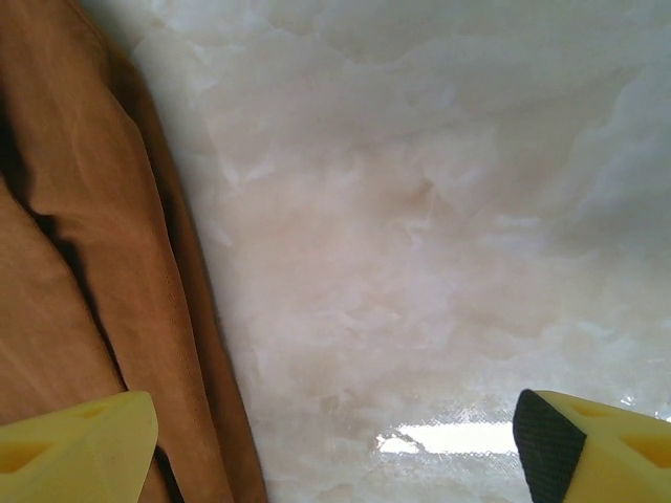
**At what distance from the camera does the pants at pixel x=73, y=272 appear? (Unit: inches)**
about 6.9 inches

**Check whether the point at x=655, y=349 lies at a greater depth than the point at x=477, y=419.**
nope

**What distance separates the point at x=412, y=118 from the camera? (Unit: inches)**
about 5.5 inches

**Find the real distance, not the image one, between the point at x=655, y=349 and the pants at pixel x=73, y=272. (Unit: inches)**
about 8.5 inches

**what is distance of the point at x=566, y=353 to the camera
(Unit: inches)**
about 5.3 inches

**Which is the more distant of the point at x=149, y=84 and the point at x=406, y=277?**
the point at x=149, y=84

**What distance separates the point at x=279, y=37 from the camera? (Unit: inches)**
about 6.0 inches

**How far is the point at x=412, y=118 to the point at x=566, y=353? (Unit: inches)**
about 3.7 inches

